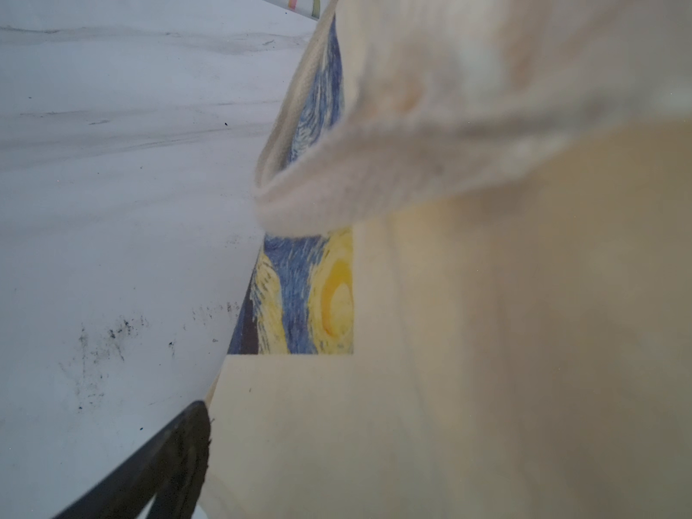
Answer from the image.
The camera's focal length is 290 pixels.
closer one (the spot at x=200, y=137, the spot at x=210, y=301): the spot at x=210, y=301
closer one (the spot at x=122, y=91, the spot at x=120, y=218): the spot at x=120, y=218
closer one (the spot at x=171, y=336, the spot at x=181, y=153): the spot at x=171, y=336
